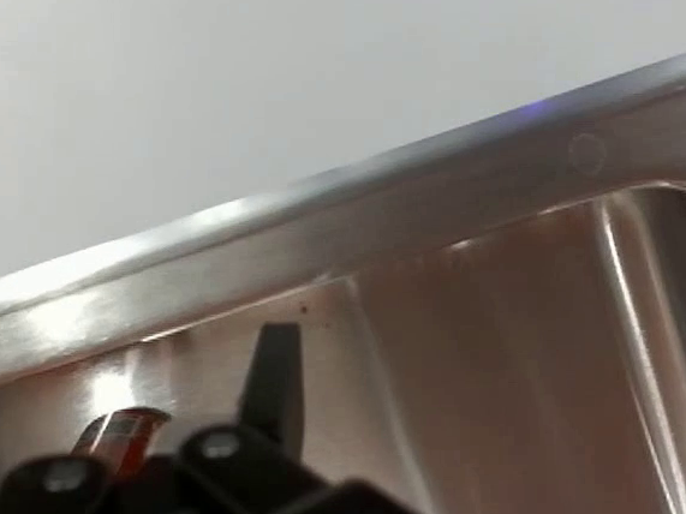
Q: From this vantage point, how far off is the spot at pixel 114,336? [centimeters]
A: 27.7 cm
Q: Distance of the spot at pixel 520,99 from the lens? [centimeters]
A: 26.5 cm
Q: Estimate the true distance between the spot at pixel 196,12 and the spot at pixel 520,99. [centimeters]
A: 10.0 cm
